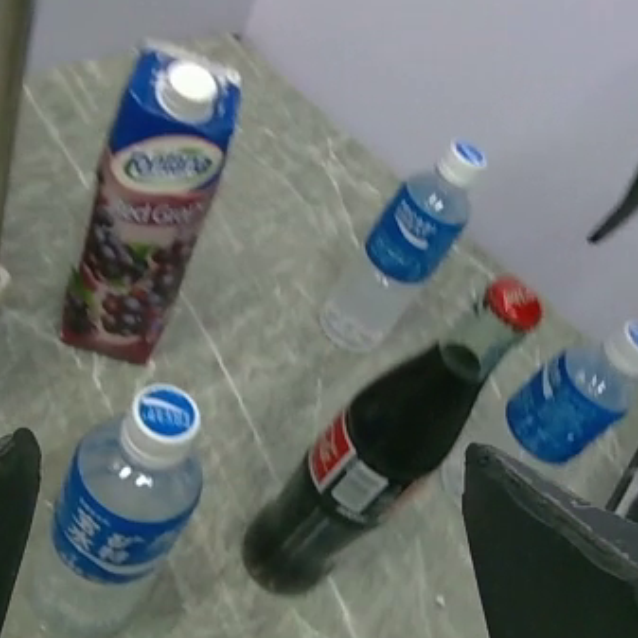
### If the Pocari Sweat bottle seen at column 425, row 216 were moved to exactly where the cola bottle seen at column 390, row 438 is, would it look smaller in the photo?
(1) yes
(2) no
(2) no

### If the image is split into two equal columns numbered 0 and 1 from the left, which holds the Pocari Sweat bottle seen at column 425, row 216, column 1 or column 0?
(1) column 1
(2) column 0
(1) column 1

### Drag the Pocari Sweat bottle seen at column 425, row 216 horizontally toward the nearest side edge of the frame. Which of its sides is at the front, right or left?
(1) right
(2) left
(1) right

